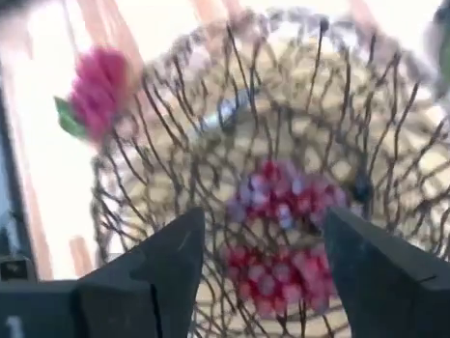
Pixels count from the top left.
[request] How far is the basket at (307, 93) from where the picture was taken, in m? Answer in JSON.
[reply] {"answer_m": 0.344}
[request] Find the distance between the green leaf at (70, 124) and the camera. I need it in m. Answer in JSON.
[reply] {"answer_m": 0.412}
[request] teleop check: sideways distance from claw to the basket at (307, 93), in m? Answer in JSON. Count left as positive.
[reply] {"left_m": -0.068}
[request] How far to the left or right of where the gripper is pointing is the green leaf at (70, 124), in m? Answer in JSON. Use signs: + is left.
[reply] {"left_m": 0.231}
